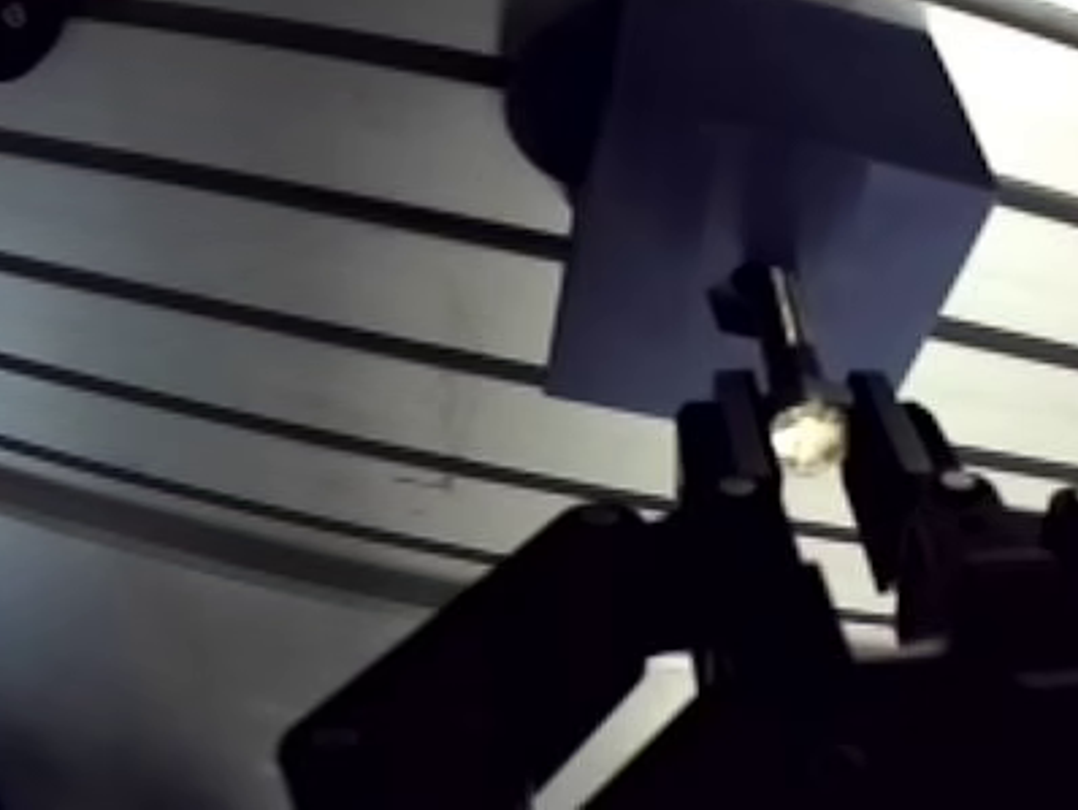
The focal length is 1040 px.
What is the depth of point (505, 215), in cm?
28.1
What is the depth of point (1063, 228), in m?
0.27
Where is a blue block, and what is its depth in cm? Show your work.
Position in the image: (762, 199)
Edge pixels: (570, 203), (977, 142)
Apparent size = sqrt((977 - 570)**2 + (203 - 142)**2) = 412 px
Physical size ~ 8.1 cm
Depth = focal length * physical size / apparent size = 1040 * 8.1 / 412 = 20.4 cm
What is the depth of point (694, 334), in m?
0.21
